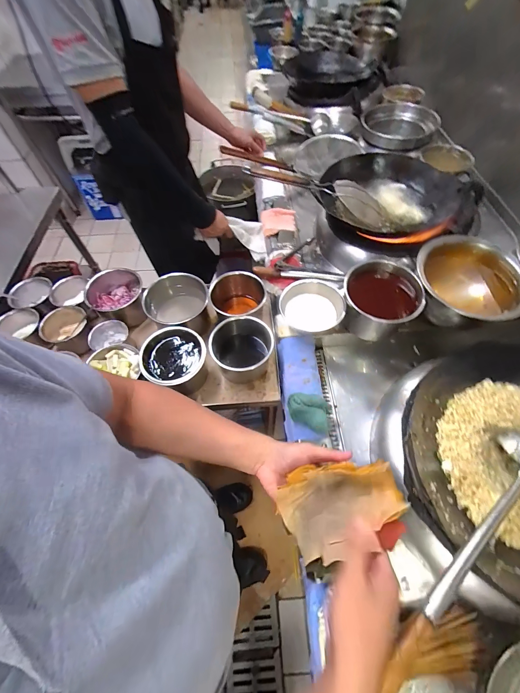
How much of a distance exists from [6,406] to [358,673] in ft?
1.147

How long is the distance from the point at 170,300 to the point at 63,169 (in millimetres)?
2116

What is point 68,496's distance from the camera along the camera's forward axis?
188 mm

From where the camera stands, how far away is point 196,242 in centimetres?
108.4

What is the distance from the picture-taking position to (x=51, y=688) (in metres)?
0.145

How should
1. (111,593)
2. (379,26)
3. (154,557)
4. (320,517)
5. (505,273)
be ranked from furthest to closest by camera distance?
(379,26)
(505,273)
(320,517)
(154,557)
(111,593)

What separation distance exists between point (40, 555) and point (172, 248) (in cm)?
109.7

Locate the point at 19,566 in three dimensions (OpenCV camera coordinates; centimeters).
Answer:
(-13.4, 12.3, 15.8)

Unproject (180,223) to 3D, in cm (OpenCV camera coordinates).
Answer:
(-28.0, -43.4, 100.2)

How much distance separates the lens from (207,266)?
1199mm

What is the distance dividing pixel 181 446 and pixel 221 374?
36.7cm

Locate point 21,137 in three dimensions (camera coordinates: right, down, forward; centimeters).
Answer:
(-159.5, -139.6, 189.7)

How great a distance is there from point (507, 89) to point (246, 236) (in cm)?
120.5

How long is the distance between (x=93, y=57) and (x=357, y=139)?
3.456 ft

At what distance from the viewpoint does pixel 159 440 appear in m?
0.402

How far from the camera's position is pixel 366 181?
1.003 m

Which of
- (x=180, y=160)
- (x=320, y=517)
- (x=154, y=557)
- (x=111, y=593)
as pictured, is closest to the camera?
(x=111, y=593)

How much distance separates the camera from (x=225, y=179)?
4.919ft

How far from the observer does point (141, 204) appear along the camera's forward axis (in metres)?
0.929

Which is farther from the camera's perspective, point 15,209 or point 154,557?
point 15,209

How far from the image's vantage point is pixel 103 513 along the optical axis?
203mm

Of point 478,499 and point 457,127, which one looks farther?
point 457,127
